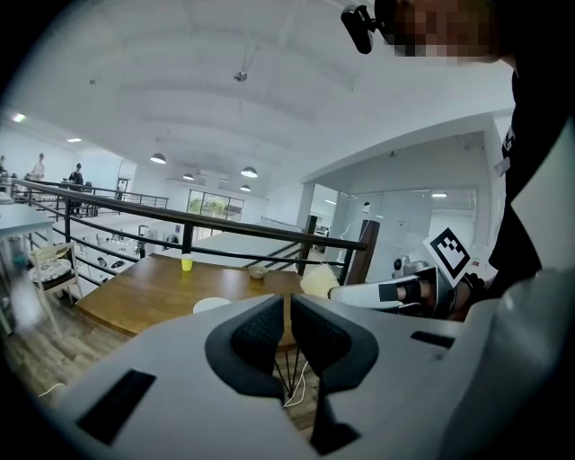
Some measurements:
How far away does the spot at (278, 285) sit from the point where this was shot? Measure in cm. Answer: 77.5 cm
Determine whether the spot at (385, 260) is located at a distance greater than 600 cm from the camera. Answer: no
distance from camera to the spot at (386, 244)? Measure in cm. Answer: 316.6 cm
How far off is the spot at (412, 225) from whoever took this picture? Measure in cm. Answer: 262.6 cm
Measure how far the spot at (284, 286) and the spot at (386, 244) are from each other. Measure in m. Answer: 3.593 m
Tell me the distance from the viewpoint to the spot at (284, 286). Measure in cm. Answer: 78.3 cm
